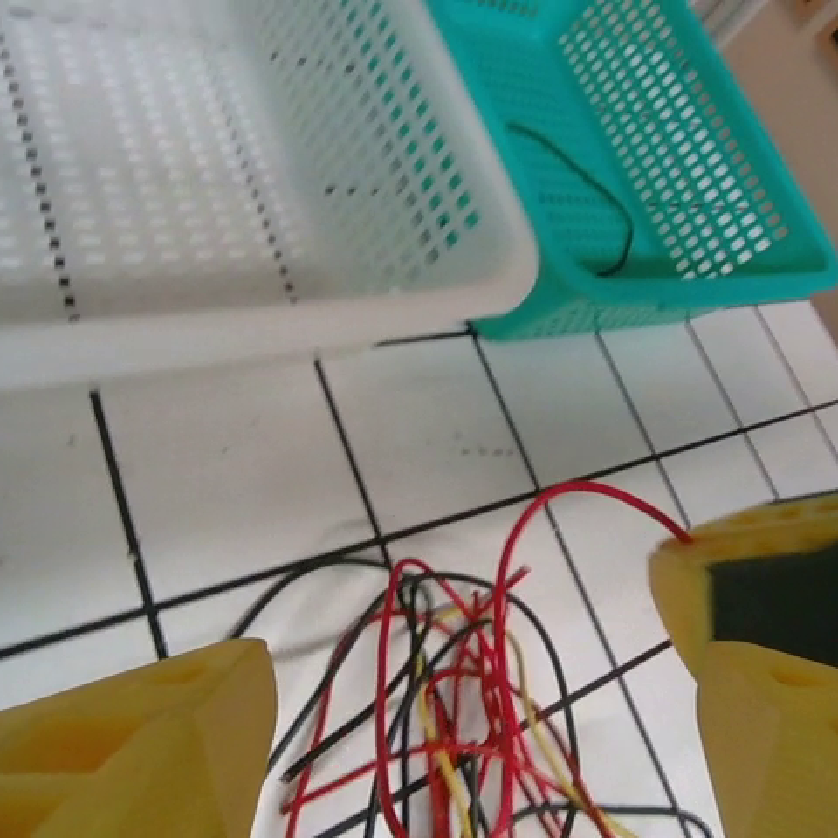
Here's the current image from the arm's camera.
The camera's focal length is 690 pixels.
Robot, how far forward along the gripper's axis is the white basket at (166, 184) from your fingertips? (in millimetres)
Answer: Approx. 282 millimetres.
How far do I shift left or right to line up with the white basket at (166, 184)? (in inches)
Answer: I'd say 6.1 inches to the left.
